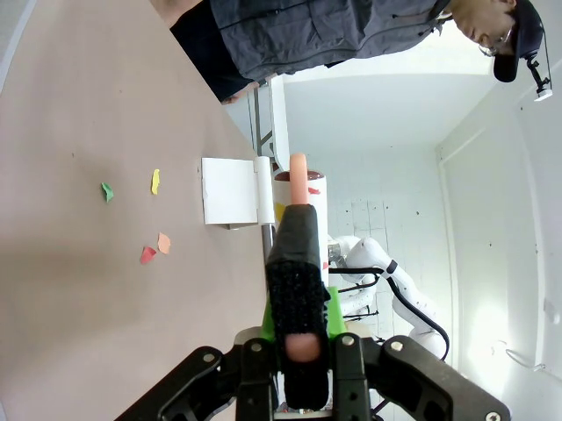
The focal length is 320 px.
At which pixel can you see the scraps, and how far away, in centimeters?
[164, 243], 33.2 centimeters

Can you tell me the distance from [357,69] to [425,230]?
2.61m

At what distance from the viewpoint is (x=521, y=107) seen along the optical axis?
2087 mm

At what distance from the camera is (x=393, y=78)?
247.2 cm

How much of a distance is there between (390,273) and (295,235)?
35.92 inches

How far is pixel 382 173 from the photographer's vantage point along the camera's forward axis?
433.0 centimetres

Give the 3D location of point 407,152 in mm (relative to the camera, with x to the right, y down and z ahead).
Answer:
(1715, -1075, 4237)

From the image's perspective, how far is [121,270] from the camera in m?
0.25

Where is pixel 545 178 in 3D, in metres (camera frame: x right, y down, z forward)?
(2.068, -0.390, 1.923)

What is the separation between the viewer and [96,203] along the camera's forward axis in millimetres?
220

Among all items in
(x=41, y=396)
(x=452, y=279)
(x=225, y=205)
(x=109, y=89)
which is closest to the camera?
(x=41, y=396)

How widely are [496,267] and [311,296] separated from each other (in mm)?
3490

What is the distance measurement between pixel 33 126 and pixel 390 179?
4507mm

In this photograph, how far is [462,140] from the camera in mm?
3358

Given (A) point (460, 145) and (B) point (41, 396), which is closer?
(B) point (41, 396)

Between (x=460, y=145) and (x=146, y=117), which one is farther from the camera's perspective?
(x=460, y=145)

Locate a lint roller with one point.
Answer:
(299, 171)

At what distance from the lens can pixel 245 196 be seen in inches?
19.25

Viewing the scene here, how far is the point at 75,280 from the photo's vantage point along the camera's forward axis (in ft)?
0.62
